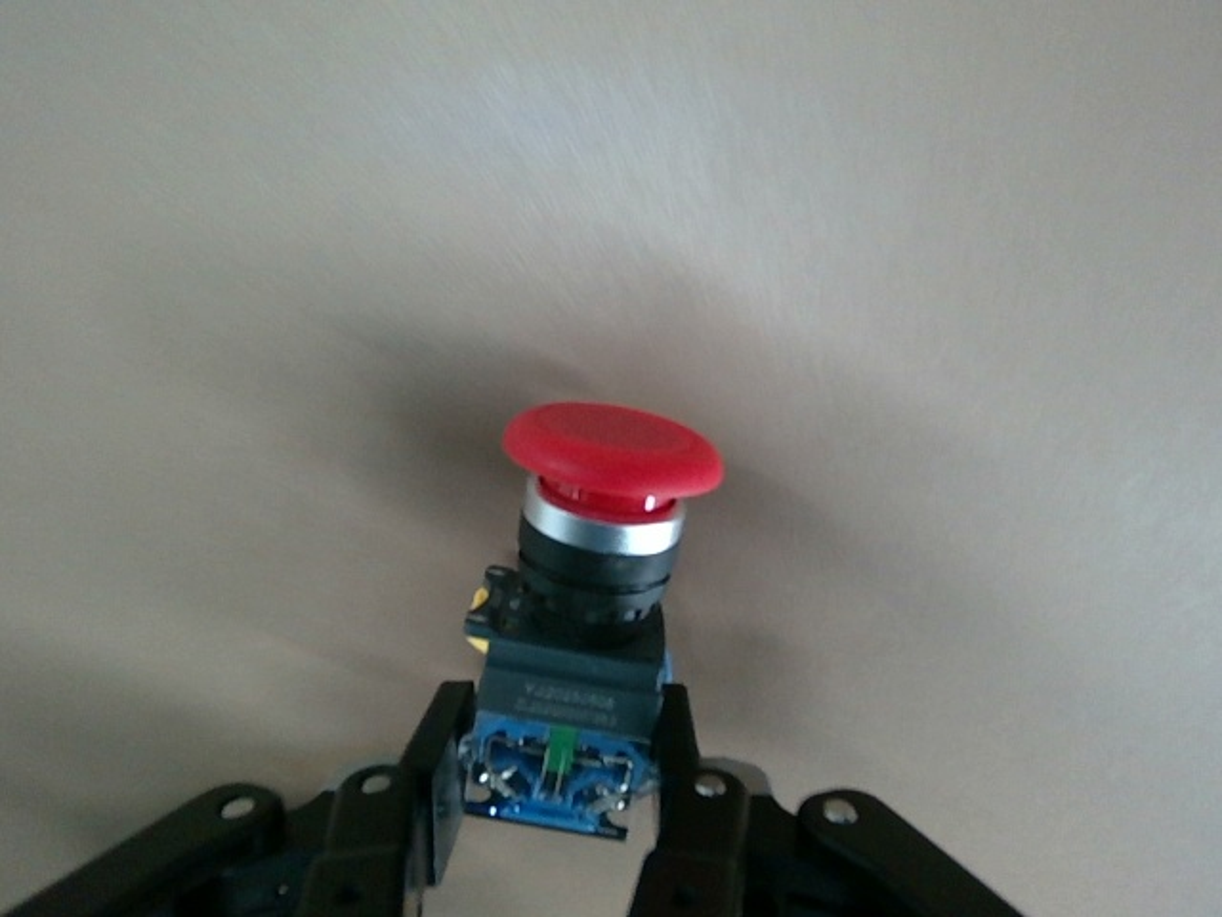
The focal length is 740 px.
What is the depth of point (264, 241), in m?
0.156
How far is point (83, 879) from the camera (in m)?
0.096
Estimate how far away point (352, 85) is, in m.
0.148
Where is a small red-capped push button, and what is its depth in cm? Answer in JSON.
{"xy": [613, 463], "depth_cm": 12.5}
